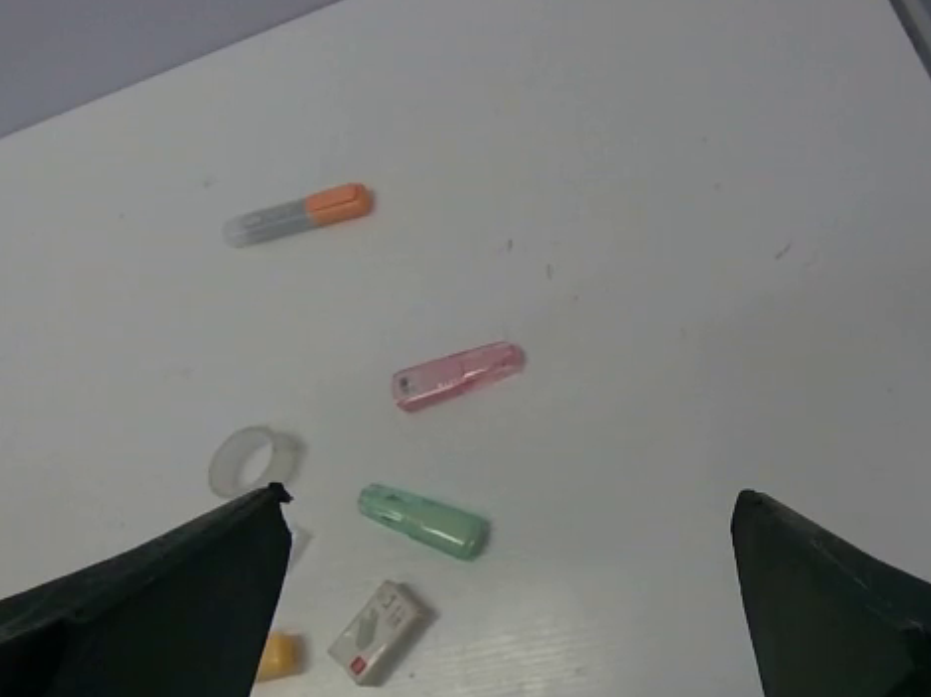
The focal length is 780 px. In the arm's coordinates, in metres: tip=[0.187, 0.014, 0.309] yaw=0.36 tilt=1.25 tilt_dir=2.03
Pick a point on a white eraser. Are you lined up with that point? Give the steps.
White eraser: at (376, 628)
Where the gripper would land, going straight down: (686, 636)
Gap right in the image ≈ -0.174 m
Gap up in the image ≈ 0.006 m
Image right, in the arm's axes = (cos(yaw), sin(yaw)) = (cos(0.36), sin(0.36)) = (0.936, 0.352)
Image up, in the arm's axes = (-sin(yaw), cos(yaw)) = (-0.352, 0.936)
Move = gap right · image right + gap up · image up = -0.174 · (0.936, 0.352) + 0.006 · (-0.352, 0.936) = (-0.165, -0.056) m
New position = tip + move = (0.187, 0.014) + (-0.165, -0.056) = (0.022, -0.042) m
Length of the move = √((-0.165)² + (-0.056)²) = 0.174 m
Lined up (within 0.02 m)? 0.174 ≥ 0.02, so no
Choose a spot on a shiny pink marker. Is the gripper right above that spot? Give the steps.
Shiny pink marker: at (457, 376)
Where the gripper would land, going straight down: (686, 636)
Gap right in the image ≈ -0.131 m
Gap up in the image ≈ 0.159 m
Image right, in the arm's axes = (cos(yaw), sin(yaw)) = (cos(0.36), sin(0.36)) = (0.936, 0.352)
Image up, in the arm's axes = (-sin(yaw), cos(yaw)) = (-0.352, 0.936)
Move = gap right · image right + gap up · image up = -0.131 · (0.936, 0.352) + 0.159 · (-0.352, 0.936) = (-0.179, 0.103) m
New position = tip + move = (0.187, 0.014) + (-0.179, 0.103) = (0.008, 0.117) m
Length of the move = √((-0.179)² + 0.103²) = 0.207 m
Lined up (within 0.02 m)? 0.207 ≥ 0.02, so no
